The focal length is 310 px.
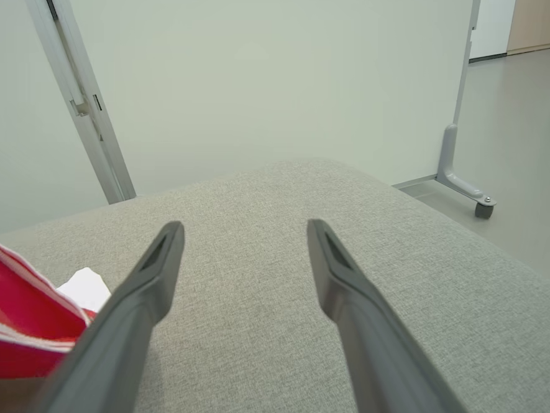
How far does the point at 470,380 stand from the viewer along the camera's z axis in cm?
21.6

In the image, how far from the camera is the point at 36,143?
621mm

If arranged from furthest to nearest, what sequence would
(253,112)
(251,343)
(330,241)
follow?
(253,112)
(251,343)
(330,241)

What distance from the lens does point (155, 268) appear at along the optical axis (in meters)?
0.079

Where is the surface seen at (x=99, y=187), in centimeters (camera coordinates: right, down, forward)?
(-44.4, -4.8, 71.8)

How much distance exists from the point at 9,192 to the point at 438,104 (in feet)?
3.925

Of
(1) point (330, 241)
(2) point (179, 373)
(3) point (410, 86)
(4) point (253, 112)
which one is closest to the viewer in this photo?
(1) point (330, 241)

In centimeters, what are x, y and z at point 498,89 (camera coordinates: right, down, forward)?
(151.3, -80.0, 223.6)

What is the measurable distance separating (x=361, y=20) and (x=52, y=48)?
0.713 m

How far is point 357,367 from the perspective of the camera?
0.070 m

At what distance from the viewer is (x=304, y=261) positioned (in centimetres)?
31.0

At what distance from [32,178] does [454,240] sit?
0.829m

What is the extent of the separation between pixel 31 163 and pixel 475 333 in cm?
83.7

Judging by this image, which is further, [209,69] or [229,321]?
[209,69]

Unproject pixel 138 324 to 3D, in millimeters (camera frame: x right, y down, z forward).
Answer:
(-31, 27, 66)

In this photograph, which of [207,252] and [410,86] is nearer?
[207,252]

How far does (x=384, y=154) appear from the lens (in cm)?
98.8

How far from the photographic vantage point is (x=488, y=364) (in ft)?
0.736

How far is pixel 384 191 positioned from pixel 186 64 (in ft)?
1.705

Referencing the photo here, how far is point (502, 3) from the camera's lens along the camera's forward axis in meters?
2.991

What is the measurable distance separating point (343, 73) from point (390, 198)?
1.707ft

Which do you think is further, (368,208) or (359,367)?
(368,208)

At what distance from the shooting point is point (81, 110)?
2.080 feet
